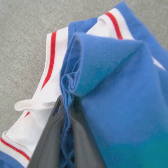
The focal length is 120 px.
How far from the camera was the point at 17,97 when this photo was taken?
120 millimetres

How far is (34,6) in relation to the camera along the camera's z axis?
13.0cm

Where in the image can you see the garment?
[116,77]

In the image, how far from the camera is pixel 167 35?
0.114 metres

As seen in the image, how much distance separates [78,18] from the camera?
0.125m

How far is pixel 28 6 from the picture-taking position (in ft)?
0.428

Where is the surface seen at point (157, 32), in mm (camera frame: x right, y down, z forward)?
(68, -48, 116)

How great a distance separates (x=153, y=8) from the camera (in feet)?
0.392

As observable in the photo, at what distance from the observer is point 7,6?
0.427 ft

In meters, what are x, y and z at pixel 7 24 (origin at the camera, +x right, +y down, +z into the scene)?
(-0.096, -0.075, 0.130)

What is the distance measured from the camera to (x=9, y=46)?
127 mm
